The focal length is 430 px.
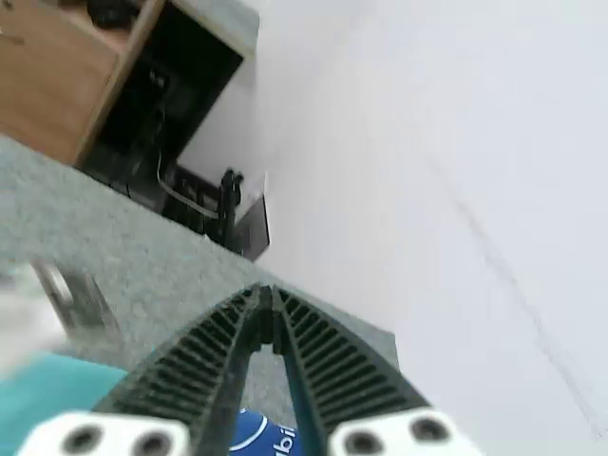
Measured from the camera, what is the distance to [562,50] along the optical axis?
2.368 ft

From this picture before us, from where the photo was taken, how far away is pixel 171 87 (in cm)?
171.3

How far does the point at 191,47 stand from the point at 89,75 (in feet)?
1.911

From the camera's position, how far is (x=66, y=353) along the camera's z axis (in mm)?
388

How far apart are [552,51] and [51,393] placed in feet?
2.814

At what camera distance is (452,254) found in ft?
2.514

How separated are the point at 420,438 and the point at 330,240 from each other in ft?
3.495

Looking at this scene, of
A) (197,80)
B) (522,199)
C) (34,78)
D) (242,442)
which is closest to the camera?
(242,442)

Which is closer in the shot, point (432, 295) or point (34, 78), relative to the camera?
point (432, 295)

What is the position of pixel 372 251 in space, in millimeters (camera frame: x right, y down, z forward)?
(165, 64, 969)

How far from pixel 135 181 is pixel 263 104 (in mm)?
610

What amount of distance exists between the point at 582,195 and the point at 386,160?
19.74 inches

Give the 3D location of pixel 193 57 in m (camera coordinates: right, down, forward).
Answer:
(-0.405, -0.632, 1.656)

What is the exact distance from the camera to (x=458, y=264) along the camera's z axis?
2.452 feet

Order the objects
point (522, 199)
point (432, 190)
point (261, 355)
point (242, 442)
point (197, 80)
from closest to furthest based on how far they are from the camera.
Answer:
1. point (242, 442)
2. point (261, 355)
3. point (522, 199)
4. point (432, 190)
5. point (197, 80)

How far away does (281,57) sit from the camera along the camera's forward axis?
174.1 cm

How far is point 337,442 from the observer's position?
74mm

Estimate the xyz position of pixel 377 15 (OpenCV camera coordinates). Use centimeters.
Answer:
(25.0, -66.2, 138.6)

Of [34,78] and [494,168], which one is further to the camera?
[34,78]

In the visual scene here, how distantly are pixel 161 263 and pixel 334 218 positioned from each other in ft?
2.257

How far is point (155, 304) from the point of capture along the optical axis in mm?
486

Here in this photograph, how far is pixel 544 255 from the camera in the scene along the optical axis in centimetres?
61.9

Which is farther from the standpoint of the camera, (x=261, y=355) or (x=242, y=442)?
(x=261, y=355)
